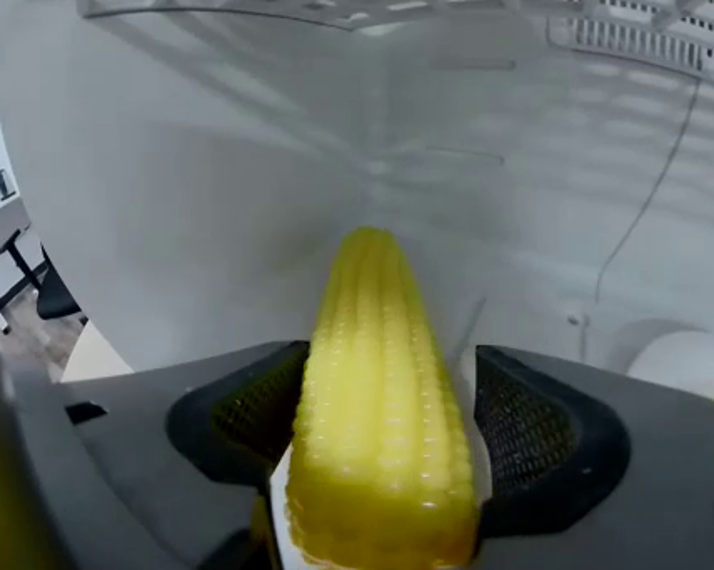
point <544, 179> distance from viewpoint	4.1in
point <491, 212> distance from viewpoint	5.3in
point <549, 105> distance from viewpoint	3.3in
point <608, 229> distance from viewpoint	3.8in
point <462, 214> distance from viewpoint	5.7in
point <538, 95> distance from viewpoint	3.3in
